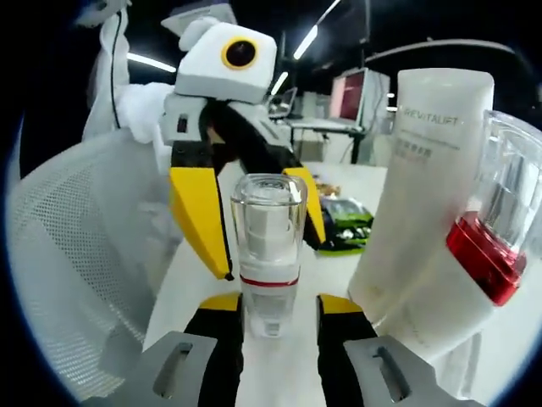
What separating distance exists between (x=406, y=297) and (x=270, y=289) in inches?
2.52

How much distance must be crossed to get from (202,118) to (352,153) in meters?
0.817

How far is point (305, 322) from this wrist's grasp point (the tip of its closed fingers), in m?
0.041

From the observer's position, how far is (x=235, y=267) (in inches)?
7.27

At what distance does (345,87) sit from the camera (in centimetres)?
61.9

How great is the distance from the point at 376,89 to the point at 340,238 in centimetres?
460.3

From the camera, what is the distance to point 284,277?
0.241 feet

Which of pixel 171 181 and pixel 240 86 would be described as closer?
pixel 171 181

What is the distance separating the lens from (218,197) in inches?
2.77

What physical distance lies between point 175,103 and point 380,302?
18.5 centimetres

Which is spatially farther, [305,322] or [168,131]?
[305,322]

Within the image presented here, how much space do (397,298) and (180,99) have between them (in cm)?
18.4

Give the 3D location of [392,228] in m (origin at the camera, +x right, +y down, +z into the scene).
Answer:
(0.057, 0.009, 0.080)

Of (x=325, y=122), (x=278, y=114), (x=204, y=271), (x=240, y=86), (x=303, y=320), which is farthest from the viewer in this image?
(x=278, y=114)

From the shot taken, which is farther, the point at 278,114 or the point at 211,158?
the point at 278,114

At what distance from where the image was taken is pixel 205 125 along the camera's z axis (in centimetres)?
9.7

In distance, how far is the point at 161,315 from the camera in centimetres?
11.9

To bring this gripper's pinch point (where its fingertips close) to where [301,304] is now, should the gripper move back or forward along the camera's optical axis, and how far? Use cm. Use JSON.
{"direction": "forward", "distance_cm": 2.1}

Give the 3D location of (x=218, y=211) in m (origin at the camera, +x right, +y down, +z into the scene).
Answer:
(-0.025, 0.000, 0.067)

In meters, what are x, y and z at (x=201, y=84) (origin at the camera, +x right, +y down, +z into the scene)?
(-0.059, -0.093, 0.097)

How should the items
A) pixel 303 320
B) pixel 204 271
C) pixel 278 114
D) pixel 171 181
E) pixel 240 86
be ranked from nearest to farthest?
pixel 171 181, pixel 240 86, pixel 303 320, pixel 204 271, pixel 278 114

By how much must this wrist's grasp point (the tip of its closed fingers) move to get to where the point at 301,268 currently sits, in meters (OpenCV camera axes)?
(0.010, 0.006, 0.061)

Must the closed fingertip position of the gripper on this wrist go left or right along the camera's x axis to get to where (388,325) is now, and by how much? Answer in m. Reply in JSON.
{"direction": "right", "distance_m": 0.044}

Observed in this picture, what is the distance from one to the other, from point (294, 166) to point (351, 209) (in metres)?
0.229

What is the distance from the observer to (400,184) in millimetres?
74

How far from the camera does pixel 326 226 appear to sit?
252 millimetres

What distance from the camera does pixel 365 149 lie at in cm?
354.5
